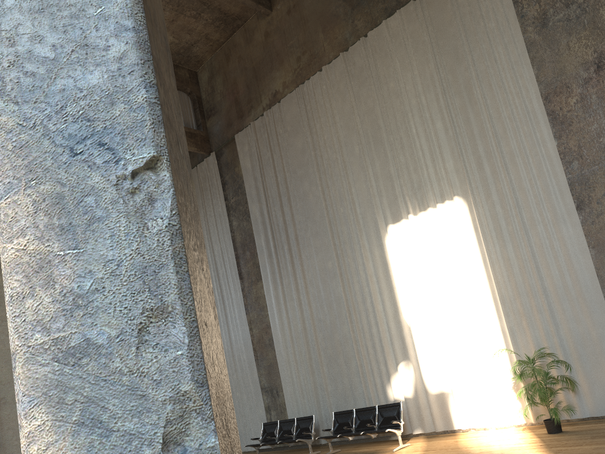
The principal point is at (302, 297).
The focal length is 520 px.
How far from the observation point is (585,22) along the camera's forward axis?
337 inches

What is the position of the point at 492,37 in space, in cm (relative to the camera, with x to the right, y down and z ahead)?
(347, -474, 948)

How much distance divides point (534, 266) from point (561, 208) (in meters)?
1.05

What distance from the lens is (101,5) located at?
100 centimetres

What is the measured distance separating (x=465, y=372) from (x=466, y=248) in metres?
2.36

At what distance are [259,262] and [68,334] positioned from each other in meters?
13.1

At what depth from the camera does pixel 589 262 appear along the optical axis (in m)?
8.46

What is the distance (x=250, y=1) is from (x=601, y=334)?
1124cm

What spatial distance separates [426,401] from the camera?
34.8ft

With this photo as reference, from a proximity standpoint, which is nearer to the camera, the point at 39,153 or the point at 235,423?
the point at 39,153

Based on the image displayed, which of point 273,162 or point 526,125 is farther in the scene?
point 273,162

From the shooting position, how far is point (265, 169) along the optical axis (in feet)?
45.0

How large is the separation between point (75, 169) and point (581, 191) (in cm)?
934

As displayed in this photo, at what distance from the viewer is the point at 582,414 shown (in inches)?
336

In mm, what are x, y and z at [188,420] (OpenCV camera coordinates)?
(-194, 209, 886)

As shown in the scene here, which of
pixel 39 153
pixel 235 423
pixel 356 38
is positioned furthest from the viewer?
pixel 356 38

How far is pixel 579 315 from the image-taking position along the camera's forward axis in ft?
28.1

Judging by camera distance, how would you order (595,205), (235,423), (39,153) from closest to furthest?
(39,153)
(235,423)
(595,205)

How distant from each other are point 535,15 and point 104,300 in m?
10.6

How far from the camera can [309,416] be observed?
1178cm

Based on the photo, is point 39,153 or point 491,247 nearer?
point 39,153

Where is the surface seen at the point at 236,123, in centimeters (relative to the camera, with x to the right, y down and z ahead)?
(-187, -493, 1477)

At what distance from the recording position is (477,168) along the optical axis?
9738mm
